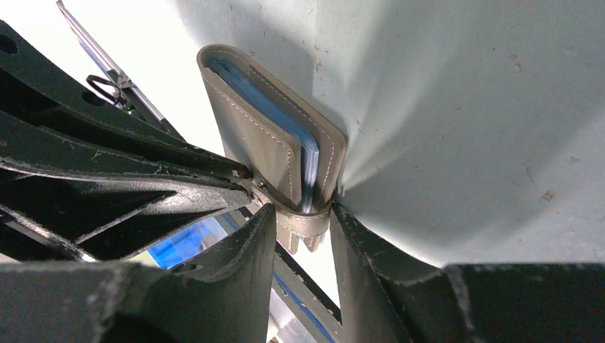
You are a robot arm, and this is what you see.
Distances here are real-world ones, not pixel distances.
Q: What's the as-the-crow-flies distance from the spot at (374, 78) to the spot at (92, 243)? Use a full sentence.
A: distance from the spot at (374, 78) to the spot at (92, 243) is roughly 0.144 m
Q: how far away is the spot at (295, 158) from the spot at (570, 224)
Use a full sentence.
A: In the real scene, the spot at (570, 224) and the spot at (295, 158) are separated by 0.081 m, point to point.
Q: Does the camera see the spot at (295, 158) from a shorter distance than the spot at (374, 78)? Write 1 for yes and 0 for no.
A: 0
